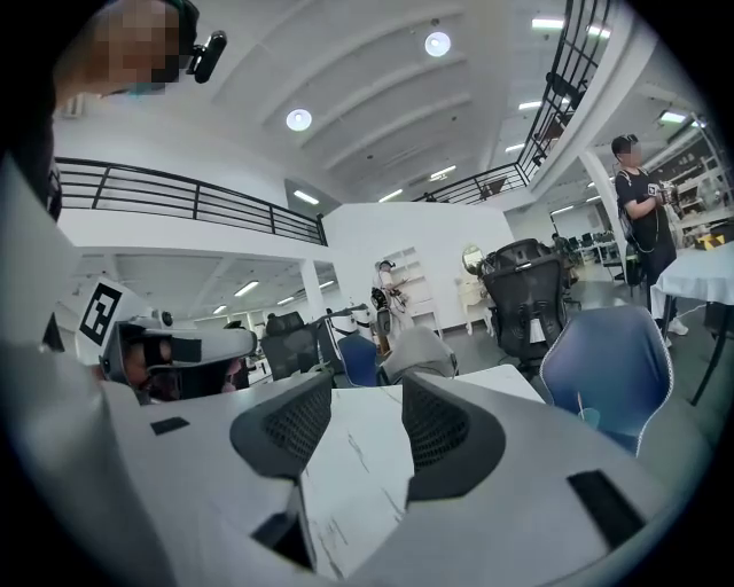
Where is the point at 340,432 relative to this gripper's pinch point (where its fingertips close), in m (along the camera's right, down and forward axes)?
(-0.064, 0.317, 0.263)

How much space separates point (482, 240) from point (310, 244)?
3583 mm

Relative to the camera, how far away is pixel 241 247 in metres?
2.32

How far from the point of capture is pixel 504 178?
3.66m

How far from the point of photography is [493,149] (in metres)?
4.07

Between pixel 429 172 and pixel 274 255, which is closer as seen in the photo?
pixel 274 255

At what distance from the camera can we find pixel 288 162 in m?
3.94

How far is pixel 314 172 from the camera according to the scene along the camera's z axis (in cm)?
487.3

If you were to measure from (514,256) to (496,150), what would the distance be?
6.56m

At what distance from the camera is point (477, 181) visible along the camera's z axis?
400.6cm

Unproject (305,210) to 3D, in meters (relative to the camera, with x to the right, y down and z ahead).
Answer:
(-2.322, -2.998, 5.948)

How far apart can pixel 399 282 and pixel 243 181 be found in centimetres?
390.4

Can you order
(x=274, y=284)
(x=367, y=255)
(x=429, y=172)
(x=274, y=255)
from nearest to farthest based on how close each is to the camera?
(x=274, y=255), (x=367, y=255), (x=274, y=284), (x=429, y=172)

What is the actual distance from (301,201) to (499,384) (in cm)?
705.0

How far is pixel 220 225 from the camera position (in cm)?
203.9

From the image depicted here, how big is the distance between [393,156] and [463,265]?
520.6 cm

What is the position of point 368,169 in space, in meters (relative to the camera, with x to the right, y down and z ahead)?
(0.048, -4.642, 5.828)

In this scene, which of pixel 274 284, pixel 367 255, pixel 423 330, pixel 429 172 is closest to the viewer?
pixel 423 330

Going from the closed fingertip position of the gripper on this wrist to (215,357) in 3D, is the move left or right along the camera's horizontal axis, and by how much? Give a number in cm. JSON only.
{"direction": "left", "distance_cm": 12.6}

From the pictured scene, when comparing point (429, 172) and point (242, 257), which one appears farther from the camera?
point (429, 172)

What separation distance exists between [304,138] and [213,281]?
4.64 m

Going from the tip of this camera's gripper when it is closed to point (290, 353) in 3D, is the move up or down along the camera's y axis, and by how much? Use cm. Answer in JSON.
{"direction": "down", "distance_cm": 48.5}

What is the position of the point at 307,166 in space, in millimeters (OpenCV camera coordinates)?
(-1878, -3896, 4616)

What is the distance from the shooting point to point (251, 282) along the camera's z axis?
3.58 metres

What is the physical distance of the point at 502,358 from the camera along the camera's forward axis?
155.2 centimetres

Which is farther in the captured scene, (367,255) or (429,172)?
(429,172)

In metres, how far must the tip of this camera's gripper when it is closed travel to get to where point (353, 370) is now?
1.43
